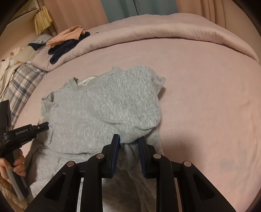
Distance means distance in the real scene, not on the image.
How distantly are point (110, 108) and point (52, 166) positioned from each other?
166 millimetres

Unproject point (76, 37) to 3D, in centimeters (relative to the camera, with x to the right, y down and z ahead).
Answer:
(-33.7, -46.4, 43.1)

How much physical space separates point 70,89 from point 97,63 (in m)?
0.147

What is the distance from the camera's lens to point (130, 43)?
0.366 meters

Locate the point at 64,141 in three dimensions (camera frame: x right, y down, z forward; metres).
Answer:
(-0.121, 0.053, 0.152)

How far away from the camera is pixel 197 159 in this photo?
3.81 inches

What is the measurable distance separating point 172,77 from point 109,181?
0.704 feet

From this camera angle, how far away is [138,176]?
0.099 metres

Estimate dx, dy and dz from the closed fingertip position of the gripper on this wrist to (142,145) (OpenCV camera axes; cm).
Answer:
(1.1, -0.4, -3.3)

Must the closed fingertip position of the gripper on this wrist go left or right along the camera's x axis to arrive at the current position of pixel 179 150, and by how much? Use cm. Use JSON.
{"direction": "right", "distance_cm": 6.2}

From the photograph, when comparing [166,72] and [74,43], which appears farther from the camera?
[74,43]

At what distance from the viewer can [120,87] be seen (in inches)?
5.41

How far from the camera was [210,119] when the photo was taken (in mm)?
119

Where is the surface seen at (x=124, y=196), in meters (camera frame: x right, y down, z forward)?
(-0.008, 0.103, 0.093)

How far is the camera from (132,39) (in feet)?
1.197

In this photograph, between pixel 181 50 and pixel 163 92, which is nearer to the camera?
pixel 163 92

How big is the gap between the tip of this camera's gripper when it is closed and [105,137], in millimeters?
36

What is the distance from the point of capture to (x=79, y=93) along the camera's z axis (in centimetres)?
20.5

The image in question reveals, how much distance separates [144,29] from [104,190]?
0.512m

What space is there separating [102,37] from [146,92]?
470 millimetres

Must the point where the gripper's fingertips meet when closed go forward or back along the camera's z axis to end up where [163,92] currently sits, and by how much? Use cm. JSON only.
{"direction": "forward", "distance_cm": 4.3}

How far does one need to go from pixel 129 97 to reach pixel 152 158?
0.079 meters

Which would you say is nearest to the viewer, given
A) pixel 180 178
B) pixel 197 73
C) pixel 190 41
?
pixel 180 178

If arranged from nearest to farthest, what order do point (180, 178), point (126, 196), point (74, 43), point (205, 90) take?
point (180, 178), point (126, 196), point (205, 90), point (74, 43)

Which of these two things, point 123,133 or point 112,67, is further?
point 112,67

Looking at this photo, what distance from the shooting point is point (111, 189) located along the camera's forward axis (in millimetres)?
100

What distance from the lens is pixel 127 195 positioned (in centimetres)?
9.2
